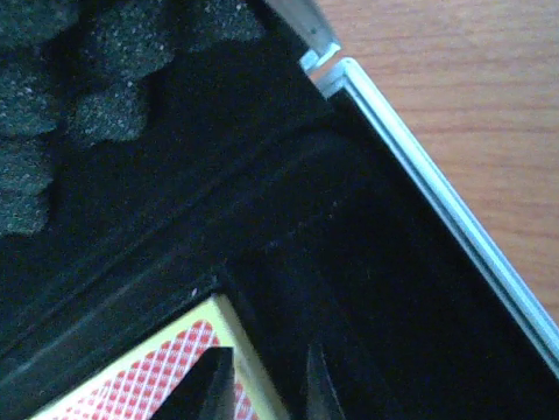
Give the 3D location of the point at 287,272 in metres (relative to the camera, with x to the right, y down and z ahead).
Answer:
(0.002, 0.015, 0.113)

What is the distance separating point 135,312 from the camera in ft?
0.384

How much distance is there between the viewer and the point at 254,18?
0.094 m

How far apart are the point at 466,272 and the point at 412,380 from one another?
0.027m

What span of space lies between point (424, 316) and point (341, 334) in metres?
0.019

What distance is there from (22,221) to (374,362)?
8.9cm

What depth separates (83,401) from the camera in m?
0.117

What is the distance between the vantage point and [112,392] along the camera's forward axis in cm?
11.4

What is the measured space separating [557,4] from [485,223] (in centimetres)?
5.3

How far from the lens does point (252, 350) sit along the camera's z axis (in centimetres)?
10.5

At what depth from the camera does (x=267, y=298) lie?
0.365ft

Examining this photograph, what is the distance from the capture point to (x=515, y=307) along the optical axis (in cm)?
9.8

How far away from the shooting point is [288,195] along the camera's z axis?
107 mm

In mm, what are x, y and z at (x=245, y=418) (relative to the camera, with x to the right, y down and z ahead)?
(-7, 44, 97)

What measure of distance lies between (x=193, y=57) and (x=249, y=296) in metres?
0.057

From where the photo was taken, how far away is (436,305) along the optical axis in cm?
10.3

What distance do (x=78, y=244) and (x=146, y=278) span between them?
0.019 m

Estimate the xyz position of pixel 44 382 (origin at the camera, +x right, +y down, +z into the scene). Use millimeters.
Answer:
(-64, 47, 122)
